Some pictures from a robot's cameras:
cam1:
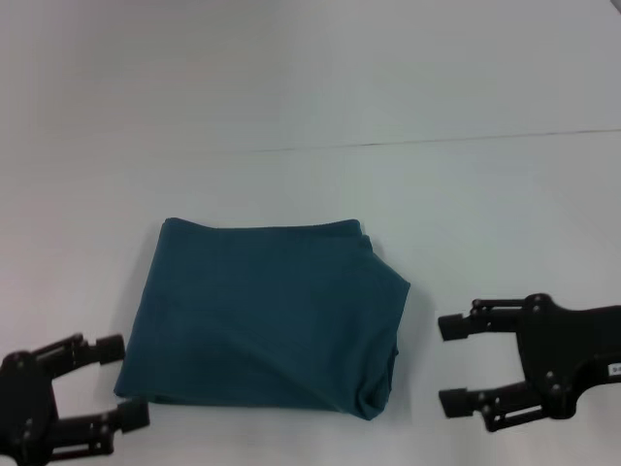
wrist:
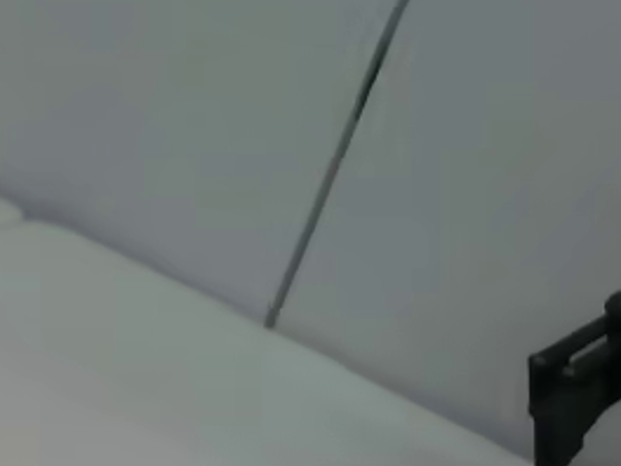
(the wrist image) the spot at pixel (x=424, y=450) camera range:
82.4 centimeters.
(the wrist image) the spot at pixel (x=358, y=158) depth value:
88.1 centimeters.
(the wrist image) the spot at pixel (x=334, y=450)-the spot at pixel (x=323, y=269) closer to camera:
The spot at pixel (x=334, y=450).
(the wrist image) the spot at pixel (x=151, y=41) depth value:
91.2 centimeters.
